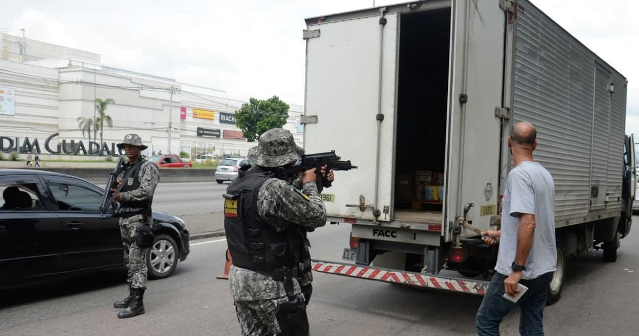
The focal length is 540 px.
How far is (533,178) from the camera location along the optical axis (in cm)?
340

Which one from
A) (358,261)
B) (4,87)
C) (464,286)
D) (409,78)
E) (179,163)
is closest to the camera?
(464,286)

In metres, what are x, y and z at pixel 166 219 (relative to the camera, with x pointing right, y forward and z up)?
(-2.15, 7.61, -0.72)

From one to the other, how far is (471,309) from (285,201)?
4093 mm

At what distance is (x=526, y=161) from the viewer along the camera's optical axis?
352cm

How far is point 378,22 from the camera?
18.7ft

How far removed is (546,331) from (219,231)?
7.67 m

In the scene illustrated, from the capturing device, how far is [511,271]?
11.3 ft

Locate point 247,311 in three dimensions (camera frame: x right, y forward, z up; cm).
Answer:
(-43, 322, -85)

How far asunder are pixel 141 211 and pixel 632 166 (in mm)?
9620

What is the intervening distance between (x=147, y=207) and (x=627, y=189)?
28.8ft

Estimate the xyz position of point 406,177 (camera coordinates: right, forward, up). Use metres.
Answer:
(1.20, 7.50, -0.13)

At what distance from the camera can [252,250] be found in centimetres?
312

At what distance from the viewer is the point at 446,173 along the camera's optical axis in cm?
500

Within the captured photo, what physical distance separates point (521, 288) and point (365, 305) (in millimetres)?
3177

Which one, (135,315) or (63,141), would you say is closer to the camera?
(135,315)

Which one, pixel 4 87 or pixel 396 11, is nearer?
pixel 396 11

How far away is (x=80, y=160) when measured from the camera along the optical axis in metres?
45.7

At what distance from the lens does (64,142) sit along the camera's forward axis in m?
49.5

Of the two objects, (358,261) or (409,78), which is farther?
(409,78)

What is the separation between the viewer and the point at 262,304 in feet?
10.3

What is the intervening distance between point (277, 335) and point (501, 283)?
1.47 metres

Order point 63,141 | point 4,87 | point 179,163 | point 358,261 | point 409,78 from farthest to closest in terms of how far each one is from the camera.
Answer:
1. point 4,87
2. point 63,141
3. point 179,163
4. point 409,78
5. point 358,261
